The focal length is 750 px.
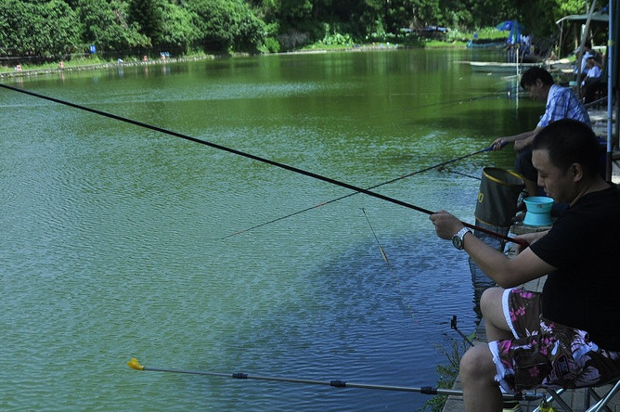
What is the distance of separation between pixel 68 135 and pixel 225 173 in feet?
20.1

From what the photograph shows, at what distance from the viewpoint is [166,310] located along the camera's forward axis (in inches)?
216

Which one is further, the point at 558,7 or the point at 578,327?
the point at 558,7

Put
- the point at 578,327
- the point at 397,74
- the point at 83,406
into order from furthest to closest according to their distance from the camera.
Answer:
1. the point at 397,74
2. the point at 83,406
3. the point at 578,327

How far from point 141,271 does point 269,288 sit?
1258mm

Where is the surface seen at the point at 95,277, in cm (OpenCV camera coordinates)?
(-174, 59, 630)

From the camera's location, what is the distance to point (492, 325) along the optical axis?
2787 millimetres

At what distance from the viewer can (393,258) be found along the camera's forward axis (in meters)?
6.08

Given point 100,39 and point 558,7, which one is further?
point 100,39

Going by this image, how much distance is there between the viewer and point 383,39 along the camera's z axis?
73.1 meters

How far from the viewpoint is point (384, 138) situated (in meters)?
12.5

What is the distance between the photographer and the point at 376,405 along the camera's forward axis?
3.93 metres

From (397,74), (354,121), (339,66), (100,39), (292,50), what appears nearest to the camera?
(354,121)

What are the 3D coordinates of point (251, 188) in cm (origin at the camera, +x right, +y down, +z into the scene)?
(-71, -21, 926)

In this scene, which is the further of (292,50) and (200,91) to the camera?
(292,50)

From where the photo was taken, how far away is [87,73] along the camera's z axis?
3824 centimetres

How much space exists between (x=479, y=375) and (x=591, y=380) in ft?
1.25

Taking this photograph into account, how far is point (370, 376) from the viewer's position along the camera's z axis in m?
4.20

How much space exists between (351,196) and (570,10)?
2336 centimetres

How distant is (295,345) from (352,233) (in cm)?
242

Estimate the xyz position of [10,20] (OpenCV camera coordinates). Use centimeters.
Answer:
(-1525, -949, 4028)

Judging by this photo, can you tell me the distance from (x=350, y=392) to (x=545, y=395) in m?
1.57

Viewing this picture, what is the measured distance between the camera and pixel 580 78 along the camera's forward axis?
1323cm
